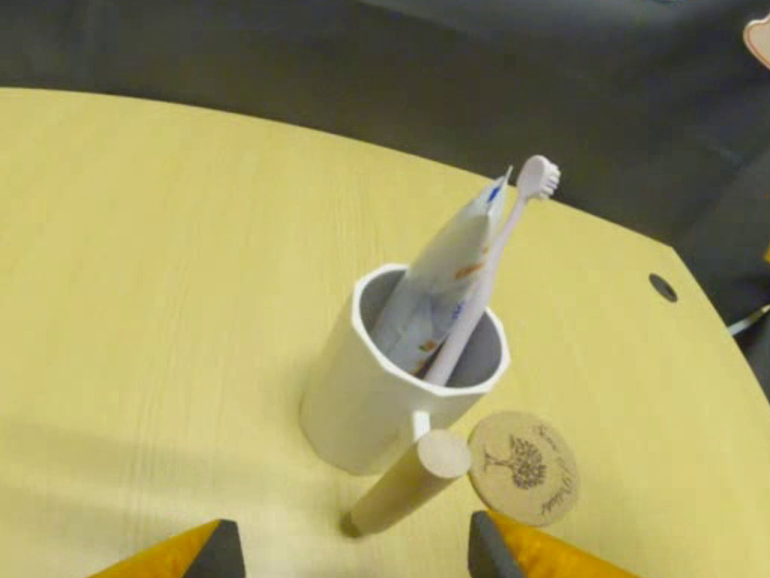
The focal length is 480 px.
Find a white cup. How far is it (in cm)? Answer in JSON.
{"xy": [369, 410], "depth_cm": 22.5}
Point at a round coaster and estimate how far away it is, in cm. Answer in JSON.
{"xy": [522, 470], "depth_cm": 32.3}
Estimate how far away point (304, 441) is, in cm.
28.4
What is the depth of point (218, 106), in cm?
51.8
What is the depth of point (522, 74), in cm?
47.8
